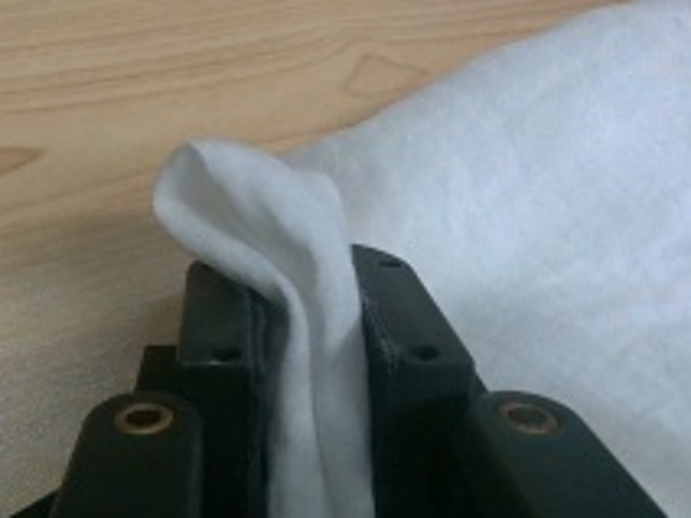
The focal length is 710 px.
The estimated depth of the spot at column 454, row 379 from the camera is 0.08 m.
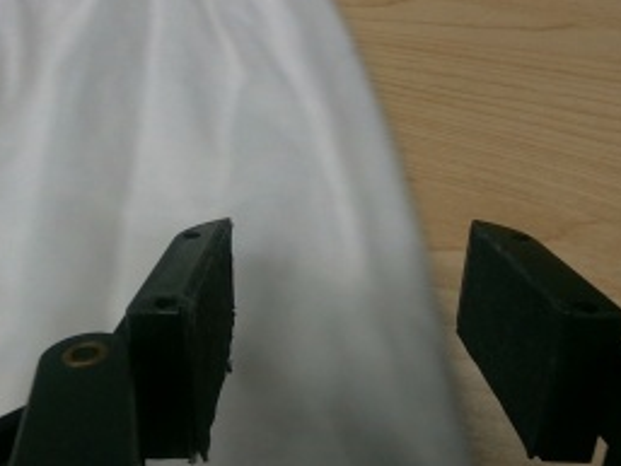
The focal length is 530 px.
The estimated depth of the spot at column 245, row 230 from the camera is 0.15 m.
